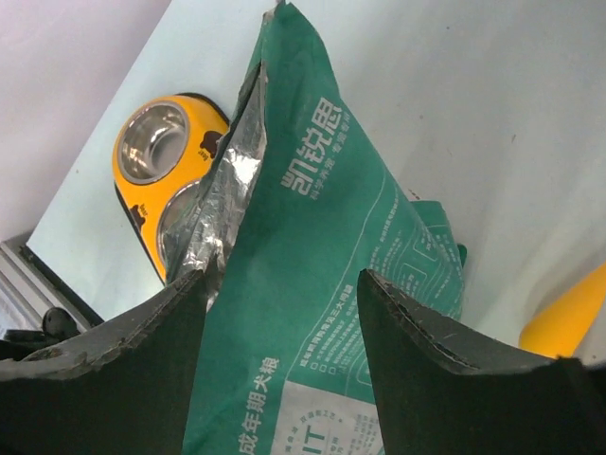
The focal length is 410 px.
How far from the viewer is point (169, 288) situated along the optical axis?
0.383 feet

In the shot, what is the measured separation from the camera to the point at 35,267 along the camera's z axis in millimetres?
682

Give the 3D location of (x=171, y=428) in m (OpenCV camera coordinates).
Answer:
(-0.033, 0.050, 0.099)

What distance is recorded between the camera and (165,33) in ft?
2.337

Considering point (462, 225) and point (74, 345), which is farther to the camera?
point (462, 225)

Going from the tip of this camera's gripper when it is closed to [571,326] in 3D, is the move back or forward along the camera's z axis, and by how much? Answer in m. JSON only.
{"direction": "forward", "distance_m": 0.198}

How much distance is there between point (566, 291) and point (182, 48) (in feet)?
2.148

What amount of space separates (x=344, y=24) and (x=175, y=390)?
58.8 cm

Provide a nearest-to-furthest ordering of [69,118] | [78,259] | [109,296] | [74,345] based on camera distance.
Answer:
[74,345] → [109,296] → [78,259] → [69,118]

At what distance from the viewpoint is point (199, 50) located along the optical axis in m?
0.669

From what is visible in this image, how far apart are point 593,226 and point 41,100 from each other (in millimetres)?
808

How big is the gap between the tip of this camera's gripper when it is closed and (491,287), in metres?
0.348

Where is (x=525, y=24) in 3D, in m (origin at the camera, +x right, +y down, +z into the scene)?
(0.261, -0.239, 0.490)

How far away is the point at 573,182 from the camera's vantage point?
1.406ft

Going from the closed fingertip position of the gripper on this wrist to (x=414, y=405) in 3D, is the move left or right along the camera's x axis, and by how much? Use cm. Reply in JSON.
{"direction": "right", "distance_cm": 3.1}

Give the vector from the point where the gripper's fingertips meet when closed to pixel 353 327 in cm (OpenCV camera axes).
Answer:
(3.4, 3.5, 6.6)

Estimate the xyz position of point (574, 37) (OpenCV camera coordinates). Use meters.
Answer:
(0.302, -0.212, 0.466)

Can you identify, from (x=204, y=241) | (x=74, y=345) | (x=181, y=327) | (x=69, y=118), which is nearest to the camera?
(x=74, y=345)

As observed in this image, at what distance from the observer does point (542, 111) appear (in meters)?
0.457

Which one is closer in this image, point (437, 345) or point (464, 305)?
point (437, 345)

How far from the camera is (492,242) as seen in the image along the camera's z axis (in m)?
0.440

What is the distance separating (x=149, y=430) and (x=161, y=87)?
0.691m

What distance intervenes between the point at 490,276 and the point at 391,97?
0.250m

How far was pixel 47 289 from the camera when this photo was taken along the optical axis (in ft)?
2.129

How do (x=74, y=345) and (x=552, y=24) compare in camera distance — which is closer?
(x=74, y=345)

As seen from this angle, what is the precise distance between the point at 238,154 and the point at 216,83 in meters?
0.547

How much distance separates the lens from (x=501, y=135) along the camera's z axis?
18.34 inches
